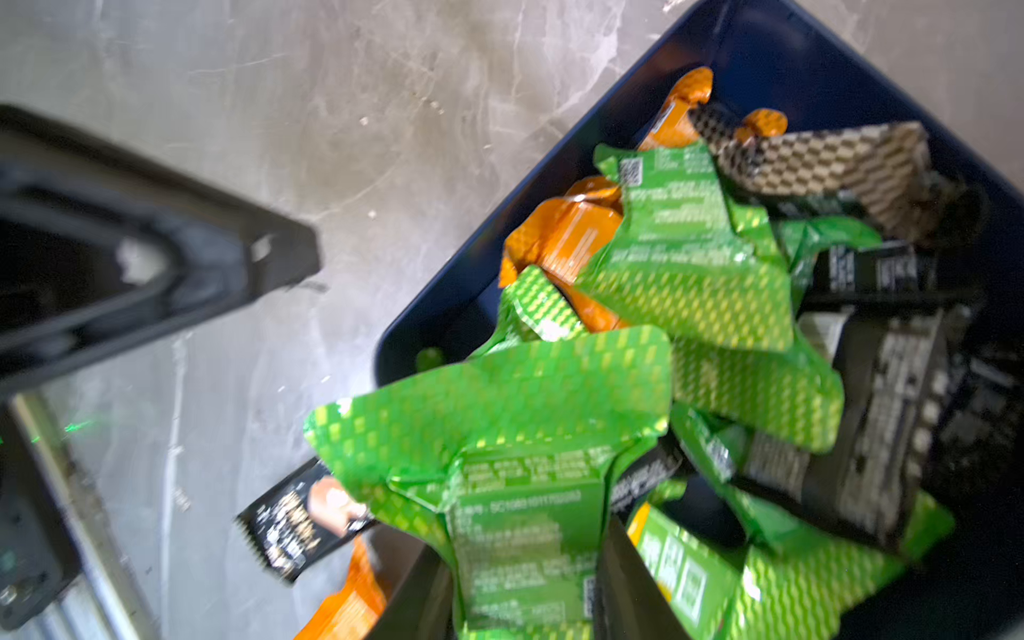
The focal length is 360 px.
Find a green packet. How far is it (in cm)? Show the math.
Location: (677, 274)
Edges: (680, 336), (707, 149)
Size in pixels = √((707 − 680)² + (336 − 149)²) = 189 px
Actual size ≈ 6.6 cm
Depth = focal length × actual size / size in pixels = 360 × 6.6 / 189 = 12.6 cm
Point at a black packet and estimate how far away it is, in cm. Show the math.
Location: (289, 543)
Edges: (276, 484), (328, 554)
Size in pixels = √((328 − 276)² + (554 − 484)²) = 87 px
Actual size ≈ 4.4 cm
Depth = focal length × actual size / size in pixels = 360 × 4.4 / 87 = 18.2 cm
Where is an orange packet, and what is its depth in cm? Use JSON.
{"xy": [346, 616], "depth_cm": 18.1}
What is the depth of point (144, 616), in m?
0.225
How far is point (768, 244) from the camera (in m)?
0.124
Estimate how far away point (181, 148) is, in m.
0.233
